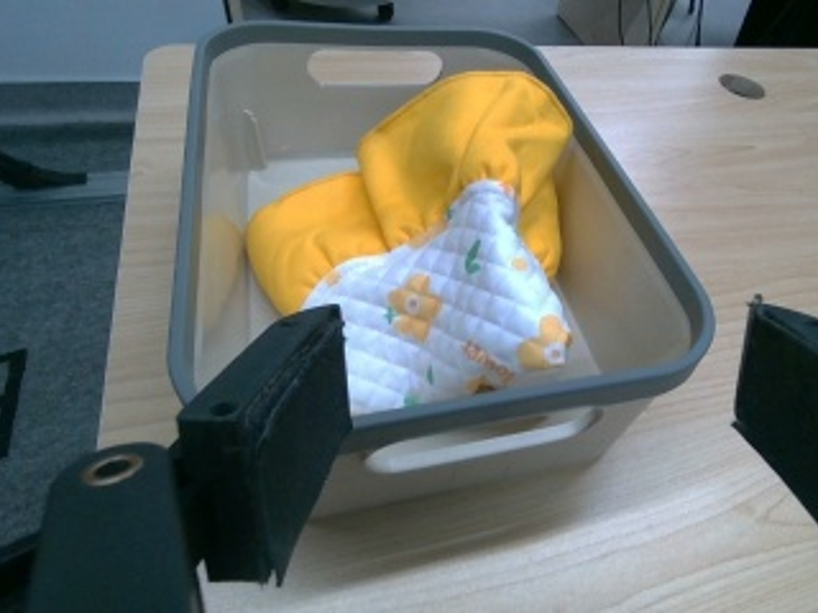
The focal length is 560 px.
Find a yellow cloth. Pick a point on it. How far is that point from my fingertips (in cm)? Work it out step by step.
Where the fingertips would meet: at (533, 343), depth ≈ 11.4 cm
Yellow cloth: at (484, 128), depth ≈ 25.5 cm
Ahead = object depth - fingertip depth = 25.5 - 11.4 = 14.1 cm
Right of the fingertips ≈ -1.0 cm
Down from the fingertips ≈ -8.9 cm
Straight-line distance = sqrt(ahead^2 + right^2 + down^2) = sqrt(14.1^2 + (-1.0)^2 + (-8.9)^2) = 16.7 cm
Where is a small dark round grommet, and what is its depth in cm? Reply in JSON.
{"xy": [740, 83], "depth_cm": 57.3}
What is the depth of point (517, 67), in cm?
35.3
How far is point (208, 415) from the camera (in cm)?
6.5
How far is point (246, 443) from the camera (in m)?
0.065
